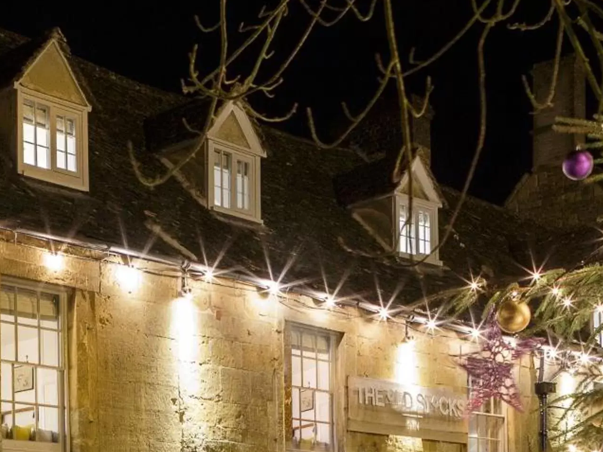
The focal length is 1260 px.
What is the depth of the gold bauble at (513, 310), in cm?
382.6
